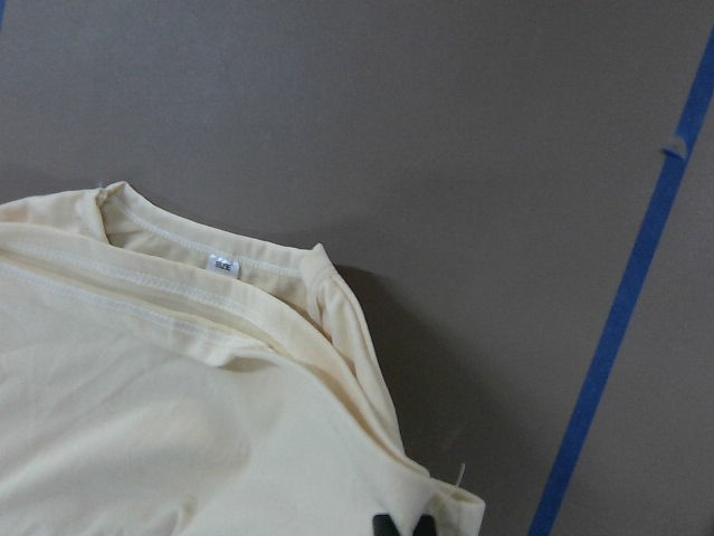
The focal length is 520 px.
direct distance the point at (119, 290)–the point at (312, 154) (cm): 12.9
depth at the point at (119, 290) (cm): 28.1
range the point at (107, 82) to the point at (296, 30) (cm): 12.0
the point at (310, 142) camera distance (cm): 28.5
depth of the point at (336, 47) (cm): 27.8
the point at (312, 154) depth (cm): 28.5
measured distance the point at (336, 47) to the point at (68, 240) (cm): 18.1
